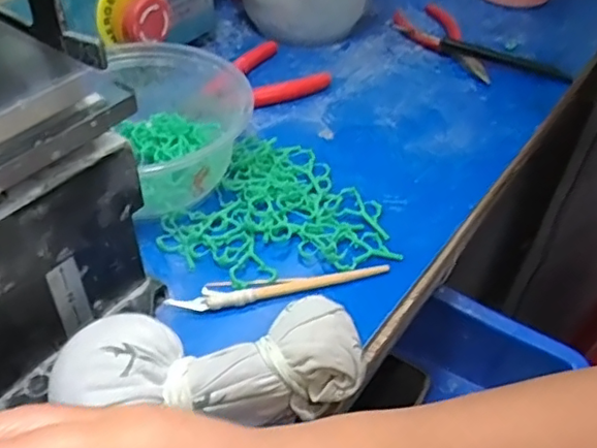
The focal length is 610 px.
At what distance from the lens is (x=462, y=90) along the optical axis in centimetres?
49.7

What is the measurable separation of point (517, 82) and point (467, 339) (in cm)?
22.0

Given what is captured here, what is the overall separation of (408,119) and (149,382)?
28.9cm

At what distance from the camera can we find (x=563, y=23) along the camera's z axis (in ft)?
1.962

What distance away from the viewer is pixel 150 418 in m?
0.176

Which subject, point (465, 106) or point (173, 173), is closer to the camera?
point (173, 173)

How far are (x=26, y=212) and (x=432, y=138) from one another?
0.973 ft

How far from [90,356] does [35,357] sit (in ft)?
0.138

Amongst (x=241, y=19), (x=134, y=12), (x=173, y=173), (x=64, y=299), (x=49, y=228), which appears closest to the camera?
(x=49, y=228)

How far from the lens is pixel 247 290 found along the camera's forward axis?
334 millimetres

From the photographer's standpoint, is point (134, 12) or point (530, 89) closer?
point (134, 12)

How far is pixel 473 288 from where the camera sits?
1.215 meters

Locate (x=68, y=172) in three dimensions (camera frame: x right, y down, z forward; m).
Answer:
(-0.093, -0.021, 0.249)

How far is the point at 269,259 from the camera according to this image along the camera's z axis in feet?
1.204

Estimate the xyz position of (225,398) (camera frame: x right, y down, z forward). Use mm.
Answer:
(-31, 76, 262)

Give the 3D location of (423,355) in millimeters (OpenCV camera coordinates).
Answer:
(96, 100, 459)

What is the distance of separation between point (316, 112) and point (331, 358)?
0.811 feet

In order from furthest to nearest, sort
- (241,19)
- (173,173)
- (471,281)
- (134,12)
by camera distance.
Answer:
(471,281), (241,19), (134,12), (173,173)

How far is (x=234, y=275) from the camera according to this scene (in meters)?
0.349

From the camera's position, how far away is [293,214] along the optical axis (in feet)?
1.232

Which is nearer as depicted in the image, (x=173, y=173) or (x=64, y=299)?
(x=64, y=299)

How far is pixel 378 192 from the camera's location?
40.5 centimetres

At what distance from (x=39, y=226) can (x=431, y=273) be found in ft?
0.711
